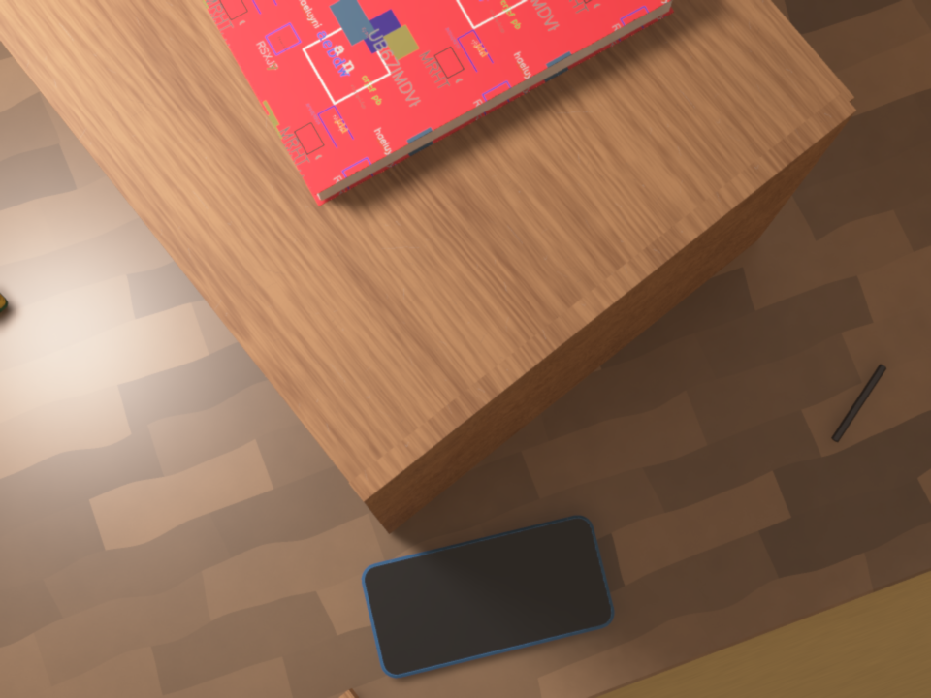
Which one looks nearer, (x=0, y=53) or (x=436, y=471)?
(x=436, y=471)

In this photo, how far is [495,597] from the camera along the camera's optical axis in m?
1.079

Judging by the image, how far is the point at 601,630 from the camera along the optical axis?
1084mm

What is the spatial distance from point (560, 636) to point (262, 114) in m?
0.401

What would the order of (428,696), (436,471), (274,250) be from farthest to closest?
(428,696)
(436,471)
(274,250)

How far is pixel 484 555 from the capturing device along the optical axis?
3.552 ft

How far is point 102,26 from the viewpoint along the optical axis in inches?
33.29

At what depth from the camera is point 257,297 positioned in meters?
0.825

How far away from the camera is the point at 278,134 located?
83.6 centimetres

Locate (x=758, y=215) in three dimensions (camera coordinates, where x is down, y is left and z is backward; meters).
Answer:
(-0.073, -0.160, -0.968)

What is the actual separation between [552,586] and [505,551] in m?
0.036

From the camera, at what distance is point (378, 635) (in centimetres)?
107.5

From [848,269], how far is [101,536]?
0.494 m

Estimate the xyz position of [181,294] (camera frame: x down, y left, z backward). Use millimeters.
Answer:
(-34, 178, -1116)

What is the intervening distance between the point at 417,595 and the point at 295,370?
0.298 metres

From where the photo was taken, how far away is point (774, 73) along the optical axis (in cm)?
84.2

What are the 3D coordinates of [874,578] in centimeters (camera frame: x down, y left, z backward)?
(14.1, -25.1, -108.9)

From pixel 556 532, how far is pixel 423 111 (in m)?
0.357

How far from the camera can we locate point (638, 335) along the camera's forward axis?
43.79 inches

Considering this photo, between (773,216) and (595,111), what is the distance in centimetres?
24.0

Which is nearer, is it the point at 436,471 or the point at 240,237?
the point at 240,237

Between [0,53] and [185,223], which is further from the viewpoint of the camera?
[0,53]

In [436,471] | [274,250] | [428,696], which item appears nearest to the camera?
[274,250]
